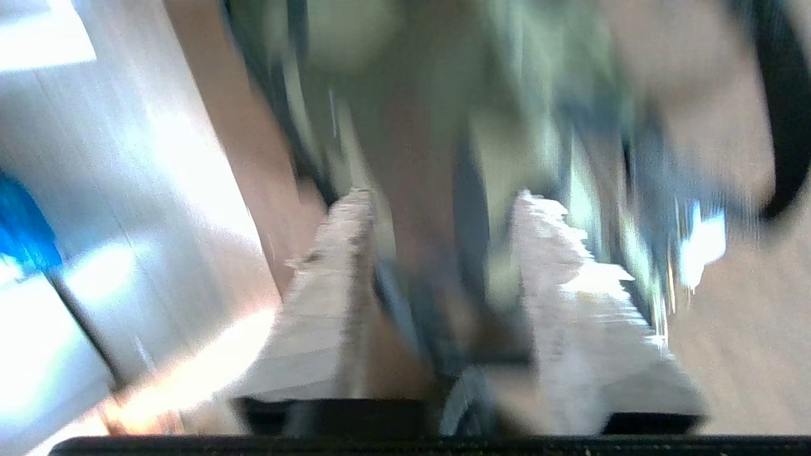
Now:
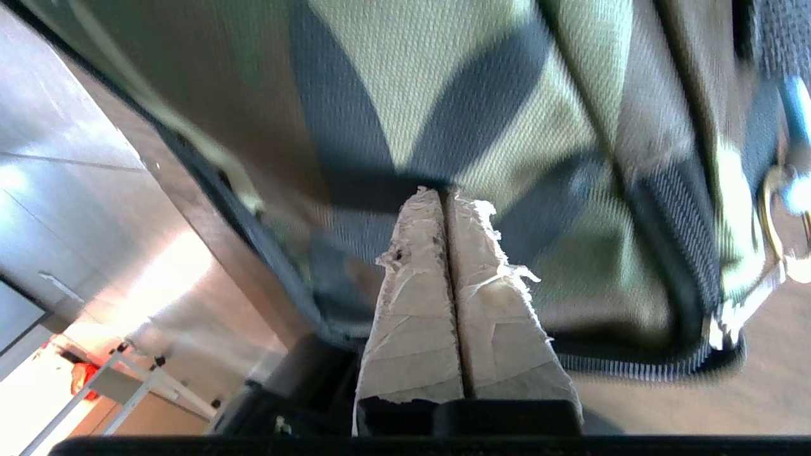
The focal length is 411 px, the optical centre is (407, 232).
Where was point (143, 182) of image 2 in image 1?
[255, 261]
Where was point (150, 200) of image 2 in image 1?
[255, 277]
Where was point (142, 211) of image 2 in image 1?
[244, 285]
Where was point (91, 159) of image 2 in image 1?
[221, 240]
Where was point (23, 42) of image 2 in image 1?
[210, 159]
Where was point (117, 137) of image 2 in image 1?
[248, 226]
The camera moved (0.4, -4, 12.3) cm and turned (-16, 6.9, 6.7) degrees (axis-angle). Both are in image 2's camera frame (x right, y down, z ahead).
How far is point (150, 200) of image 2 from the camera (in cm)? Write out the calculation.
Same point in image 1: (255, 277)
Lens distortion: small
Corrected for the turn = (255, 277) rotated by (16, -6.9, -6.7) degrees = (195, 182)
Shift in x = 195 - 150 = 45 px
Pixels from centre = 195 - 407 = -212 px
Depth = (focal length * move right - pixels from centre * move ahead) / shift = (411 * 0.4 - (-212) * 12.3) / 45 = (164.4 - (-2607.6)) / 45 = 2772 / 45 = 61.6 cm
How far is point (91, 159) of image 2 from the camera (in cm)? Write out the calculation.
Same point in image 1: (221, 240)
Lens distortion: small
Corrected for the turn = (221, 240) rotated by (16, -6.9, -6.7) degrees = (147, 147)
Shift in x = 147 - 91 = 56 px
Pixels from centre = 147 - 407 = -260 px
Depth = (focal length * move right - pixels from centre * move ahead) / shift = (411 * 0.4 - (-260) * 12.3) / 56 = (164.4 - (-3198)) / 56 = 3362.4 / 56 = 60.0 cm
